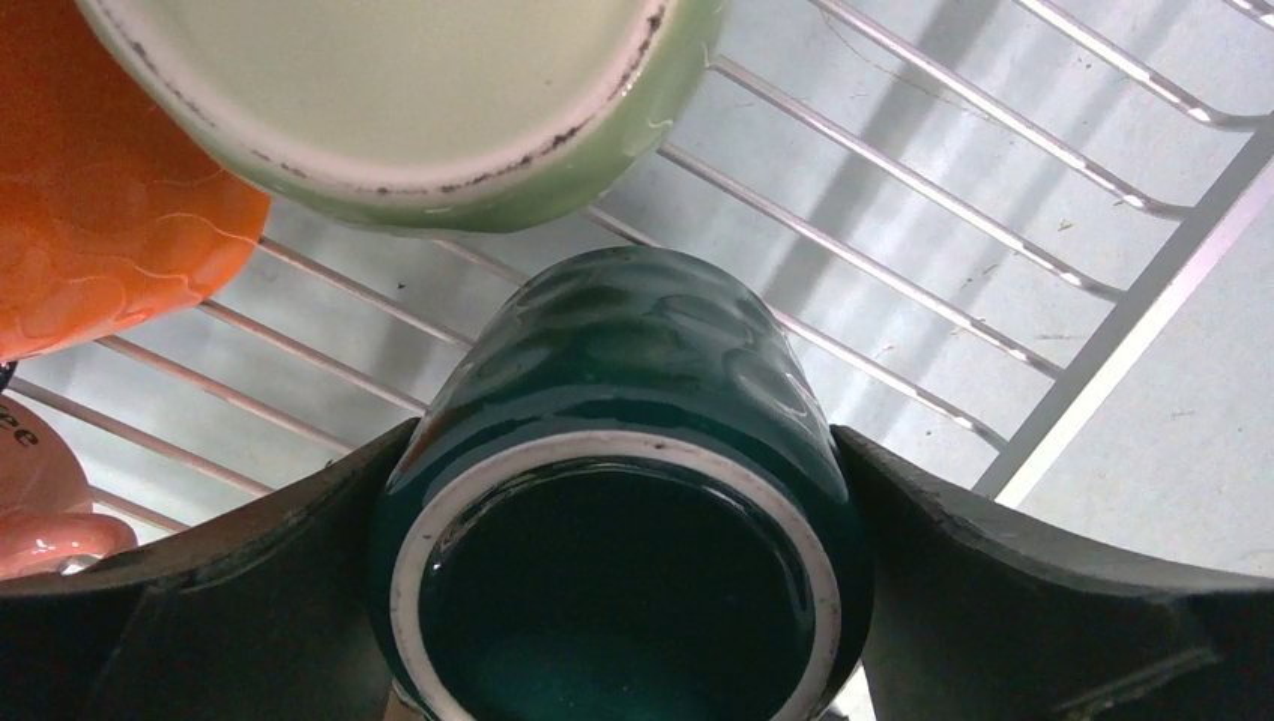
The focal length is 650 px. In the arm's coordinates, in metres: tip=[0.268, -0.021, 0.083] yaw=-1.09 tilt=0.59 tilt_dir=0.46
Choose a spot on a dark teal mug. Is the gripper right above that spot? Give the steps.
Dark teal mug: pixel (621, 559)
Spot straight below the gripper: (633, 439)
Offset right in the image ≈ -0.002 m
Offset up in the image ≈ 0.005 m, ignoring height (the point only appears below the landing spot because of the viewpoint)
Image right, in the arm's axes = (cos(yaw), sin(yaw)) = (cos(-1.09), sin(-1.09)) = (0.462, -0.887)
Image up, in the arm's axes = (-sin(yaw), cos(yaw)) = (0.887, 0.462)
Move = offset right × image right + offset up × image up = -0.002 × (0.462, -0.887) + 0.005 × (0.887, 0.462) = (0.004, 0.004) m
Goal = tip + move = (0.268, -0.021) + (0.004, 0.004) = (0.272, -0.017) m
Length of the move = √(0.004² + 0.004²) = 0.006 m
Lined up (within 0.02 m)? 0.006 < 0.02, so yes
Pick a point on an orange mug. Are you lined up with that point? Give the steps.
Orange mug: pixel (129, 221)
Spot straight below the gripper: (633, 439)
Offset right in the image ≈ -0.093 m
Offset up in the image ≈ 0.052 m
Image right, in the arm's axes = (cos(yaw), sin(yaw)) = (cos(-1.09), sin(-1.09)) = (0.462, -0.887)
Image up, in the arm's axes = (-sin(yaw), cos(yaw)) = (0.887, 0.462)
Move = offset right × image right + offset up × image up = -0.093 × (0.462, -0.887) + 0.052 × (0.887, 0.462) = (0.003, 0.107) m
Goal = tip + move = (0.268, -0.021) + (0.003, 0.107) = (0.271, 0.086) m
Length of the move = √(0.003² + 0.107²) = 0.107 m
Lined up (within 0.02 m)? 0.107 ≥ 0.02, so no
